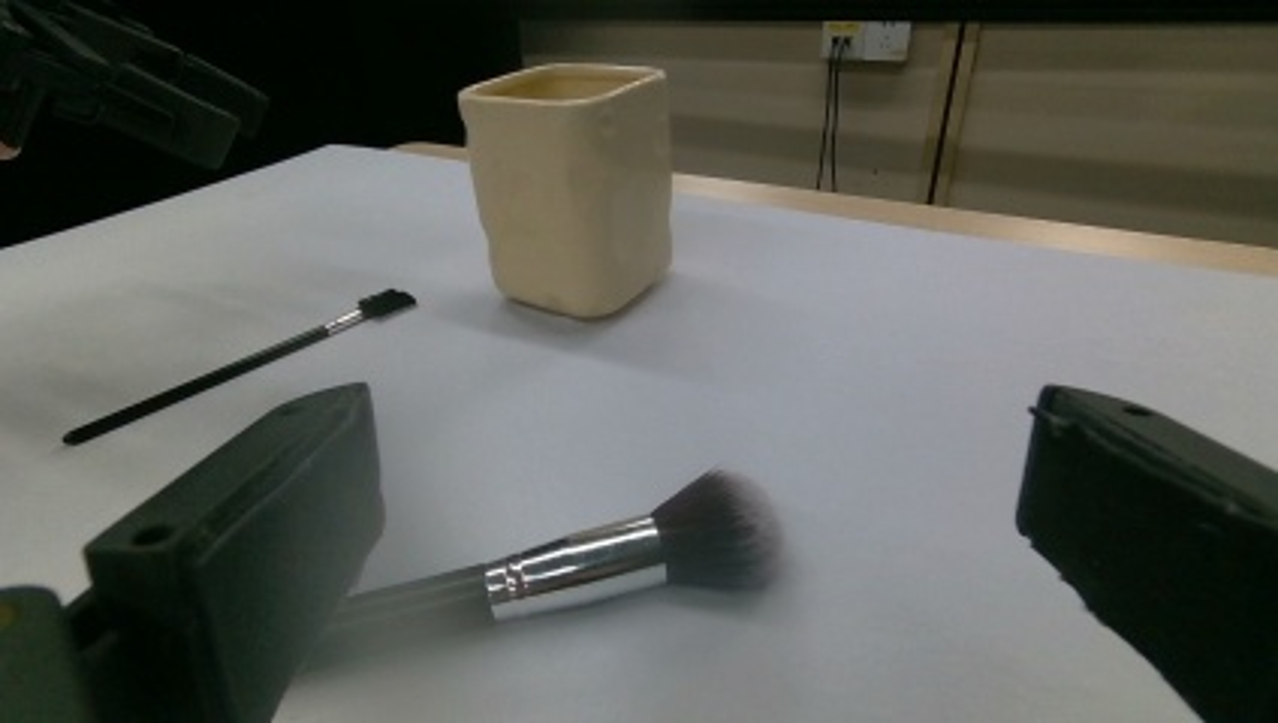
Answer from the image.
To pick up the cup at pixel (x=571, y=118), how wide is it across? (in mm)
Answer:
It measures about 98 mm.
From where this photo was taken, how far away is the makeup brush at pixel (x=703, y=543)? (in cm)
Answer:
Somewhere near 19.1 cm.
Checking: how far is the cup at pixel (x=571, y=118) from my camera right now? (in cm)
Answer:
That's 27.4 cm.
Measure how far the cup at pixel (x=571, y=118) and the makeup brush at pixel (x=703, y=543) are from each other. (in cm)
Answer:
It's about 18.2 cm.
